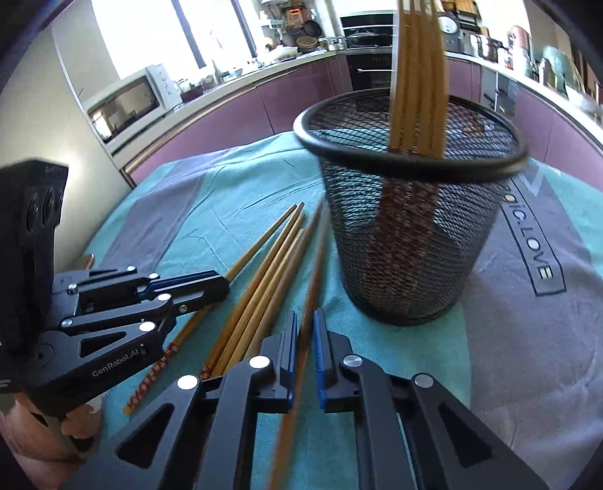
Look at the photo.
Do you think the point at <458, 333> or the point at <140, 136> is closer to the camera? The point at <458, 333>.
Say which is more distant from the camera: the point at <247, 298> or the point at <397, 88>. The point at <247, 298>.
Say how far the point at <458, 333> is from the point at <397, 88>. Approximately 12.0 centimetres.
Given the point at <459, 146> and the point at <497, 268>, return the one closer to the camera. The point at <459, 146>.
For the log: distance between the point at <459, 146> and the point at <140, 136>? Approximately 69.1 centimetres.
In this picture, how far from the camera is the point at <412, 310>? Approximately 9.7 centimetres.
